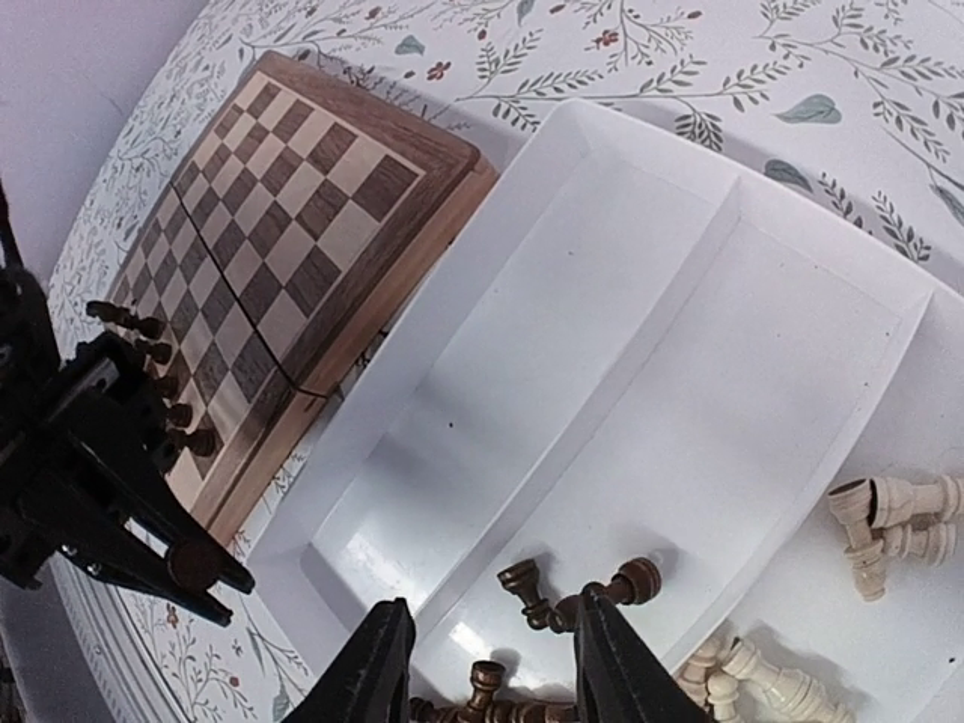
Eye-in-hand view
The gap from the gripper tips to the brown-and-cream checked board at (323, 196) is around 9.4 in.
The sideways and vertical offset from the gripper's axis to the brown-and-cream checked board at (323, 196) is 3.5 in to the left and 2.2 in up.
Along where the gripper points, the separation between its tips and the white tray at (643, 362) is 4.2 in.
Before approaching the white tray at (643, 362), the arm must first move 2.4 in to the right and 0.2 in up.
